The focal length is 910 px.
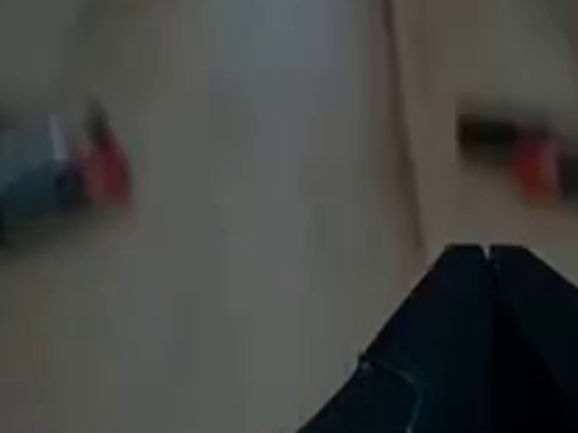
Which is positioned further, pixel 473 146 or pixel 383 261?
pixel 473 146

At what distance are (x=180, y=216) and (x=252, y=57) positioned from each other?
0.298 feet

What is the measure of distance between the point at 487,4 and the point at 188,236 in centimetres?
16.8

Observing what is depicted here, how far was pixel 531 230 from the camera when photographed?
0.904 feet

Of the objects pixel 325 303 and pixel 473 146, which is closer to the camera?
pixel 325 303

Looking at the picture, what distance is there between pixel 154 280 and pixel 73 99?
0.11 metres

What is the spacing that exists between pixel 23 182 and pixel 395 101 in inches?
5.15

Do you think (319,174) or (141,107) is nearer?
(319,174)

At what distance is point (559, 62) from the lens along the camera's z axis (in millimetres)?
336

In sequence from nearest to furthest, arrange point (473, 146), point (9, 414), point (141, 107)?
1. point (9, 414)
2. point (473, 146)
3. point (141, 107)

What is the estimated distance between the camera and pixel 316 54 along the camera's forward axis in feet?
1.18

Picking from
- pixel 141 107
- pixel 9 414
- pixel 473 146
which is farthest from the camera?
pixel 141 107

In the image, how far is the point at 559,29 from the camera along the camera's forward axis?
353mm

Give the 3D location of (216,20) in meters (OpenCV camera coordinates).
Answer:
(-0.030, -0.084, 0.388)

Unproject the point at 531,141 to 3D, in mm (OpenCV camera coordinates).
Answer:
(80, -25, 290)

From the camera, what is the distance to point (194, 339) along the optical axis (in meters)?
0.27

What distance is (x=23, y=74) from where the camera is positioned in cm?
37.7

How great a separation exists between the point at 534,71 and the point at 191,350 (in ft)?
0.55

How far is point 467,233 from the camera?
0.28 meters

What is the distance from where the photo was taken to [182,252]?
0.29 m

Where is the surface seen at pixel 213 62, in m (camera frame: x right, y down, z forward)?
(-0.029, -0.062, 0.365)

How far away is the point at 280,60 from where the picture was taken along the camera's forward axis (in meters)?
0.36
